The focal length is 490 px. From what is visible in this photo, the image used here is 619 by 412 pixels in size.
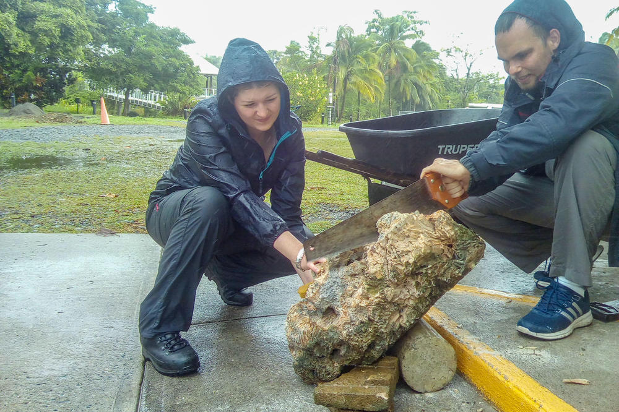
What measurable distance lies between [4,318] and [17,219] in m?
2.56

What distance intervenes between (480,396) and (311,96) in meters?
29.9

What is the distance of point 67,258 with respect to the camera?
3.75m

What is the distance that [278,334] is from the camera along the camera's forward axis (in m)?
2.66

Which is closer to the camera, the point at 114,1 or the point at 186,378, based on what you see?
the point at 186,378

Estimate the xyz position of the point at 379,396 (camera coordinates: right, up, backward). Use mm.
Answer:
(262, -717, -1848)

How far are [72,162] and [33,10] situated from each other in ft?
76.7

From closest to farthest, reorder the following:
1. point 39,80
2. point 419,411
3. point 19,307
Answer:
1. point 419,411
2. point 19,307
3. point 39,80

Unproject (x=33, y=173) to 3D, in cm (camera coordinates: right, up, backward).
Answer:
(-428, 50, -761)

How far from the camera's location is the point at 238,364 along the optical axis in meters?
2.33

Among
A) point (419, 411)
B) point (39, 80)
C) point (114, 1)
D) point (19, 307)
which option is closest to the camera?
point (419, 411)

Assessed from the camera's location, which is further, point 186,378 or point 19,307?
point 19,307

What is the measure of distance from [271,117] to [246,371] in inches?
49.9

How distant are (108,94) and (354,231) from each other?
48.2 m

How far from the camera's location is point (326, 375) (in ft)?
6.85

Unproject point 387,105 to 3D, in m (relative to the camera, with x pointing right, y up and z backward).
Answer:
(9.06, 11.73, -57.19)

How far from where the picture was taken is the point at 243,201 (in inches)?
94.3

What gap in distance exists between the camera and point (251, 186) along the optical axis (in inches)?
104

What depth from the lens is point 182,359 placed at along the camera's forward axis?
2199mm

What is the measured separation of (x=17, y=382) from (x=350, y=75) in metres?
42.8

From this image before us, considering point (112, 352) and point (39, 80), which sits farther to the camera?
point (39, 80)

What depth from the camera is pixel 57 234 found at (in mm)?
4383

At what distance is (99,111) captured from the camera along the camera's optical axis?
32.5 meters
